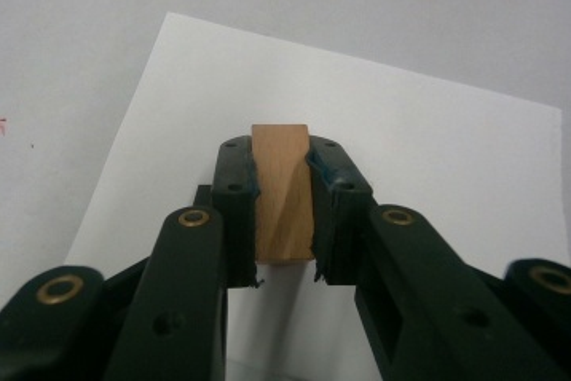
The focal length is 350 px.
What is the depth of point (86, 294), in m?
0.059
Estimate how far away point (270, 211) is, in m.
0.096
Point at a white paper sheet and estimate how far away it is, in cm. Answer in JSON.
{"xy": [417, 158], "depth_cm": 11.3}
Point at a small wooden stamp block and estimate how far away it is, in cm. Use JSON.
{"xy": [281, 198], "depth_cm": 9.7}
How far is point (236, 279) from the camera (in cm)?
8.6
